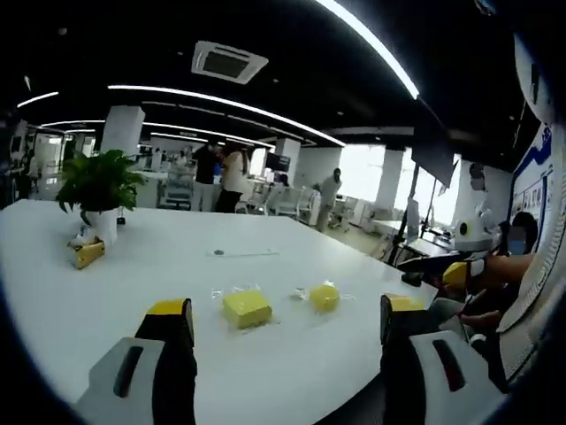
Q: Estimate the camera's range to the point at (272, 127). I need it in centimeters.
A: Roughly 579.5 centimeters.
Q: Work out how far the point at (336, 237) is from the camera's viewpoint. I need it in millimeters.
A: Roughly 4084 millimeters.
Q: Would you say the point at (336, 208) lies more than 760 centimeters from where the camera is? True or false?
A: False.
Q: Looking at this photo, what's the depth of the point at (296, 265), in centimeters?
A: Roughly 68.1 centimeters.
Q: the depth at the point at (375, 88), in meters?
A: Roughly 2.372 meters.
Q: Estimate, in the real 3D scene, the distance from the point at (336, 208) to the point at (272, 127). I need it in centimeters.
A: Roughly 334.5 centimeters.
